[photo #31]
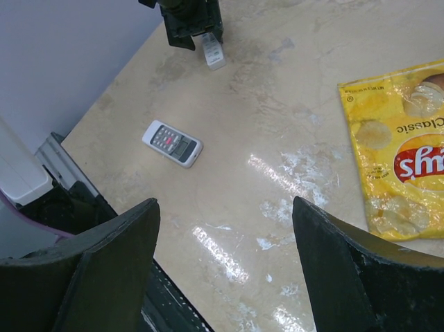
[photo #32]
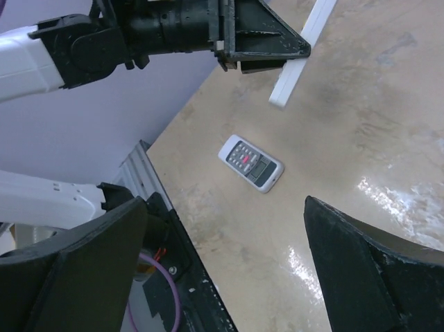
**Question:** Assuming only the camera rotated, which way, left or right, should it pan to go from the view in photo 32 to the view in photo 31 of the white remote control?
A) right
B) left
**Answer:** A

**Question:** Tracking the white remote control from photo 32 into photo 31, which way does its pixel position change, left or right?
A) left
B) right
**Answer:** A

